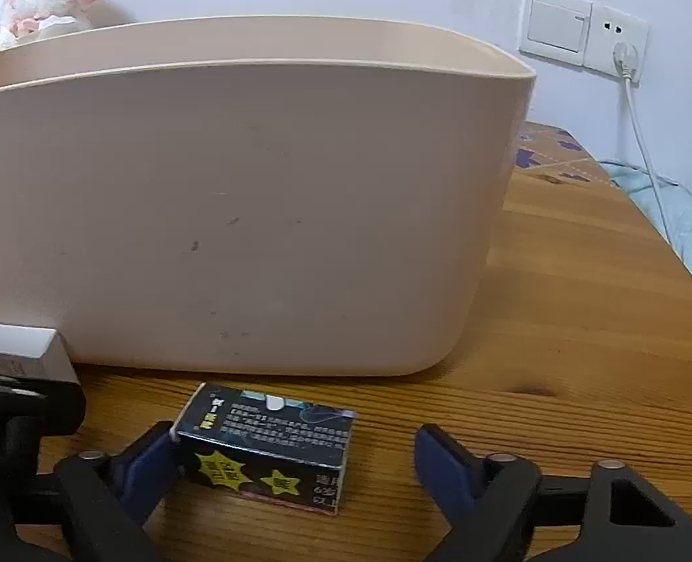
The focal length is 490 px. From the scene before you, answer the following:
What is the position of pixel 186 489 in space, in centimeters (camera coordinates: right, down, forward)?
(-4.9, 6.5, 13.8)

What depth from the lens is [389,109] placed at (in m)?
0.116

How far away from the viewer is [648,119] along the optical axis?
1.809 feet

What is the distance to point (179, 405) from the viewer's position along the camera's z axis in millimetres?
172

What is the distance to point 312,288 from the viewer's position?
0.150m

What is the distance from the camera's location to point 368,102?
0.114 m

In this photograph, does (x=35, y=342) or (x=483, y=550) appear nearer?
(x=483, y=550)

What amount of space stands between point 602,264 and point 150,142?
0.276m

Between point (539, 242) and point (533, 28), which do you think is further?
point (533, 28)

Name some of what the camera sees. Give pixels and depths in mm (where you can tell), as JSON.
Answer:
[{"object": "bin", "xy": [185, 212], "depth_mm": 130}, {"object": "cable", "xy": [630, 100]}]

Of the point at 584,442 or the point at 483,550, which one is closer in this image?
the point at 483,550

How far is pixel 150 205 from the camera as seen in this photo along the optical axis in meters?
0.127

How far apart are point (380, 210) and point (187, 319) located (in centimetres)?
7.2

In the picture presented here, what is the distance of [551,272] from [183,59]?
26.1 cm

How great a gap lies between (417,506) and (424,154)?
0.107 m

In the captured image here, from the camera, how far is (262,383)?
18.4 centimetres

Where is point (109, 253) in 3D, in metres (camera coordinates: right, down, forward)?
(-0.071, -0.009, 0.136)

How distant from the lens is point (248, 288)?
14.9 centimetres
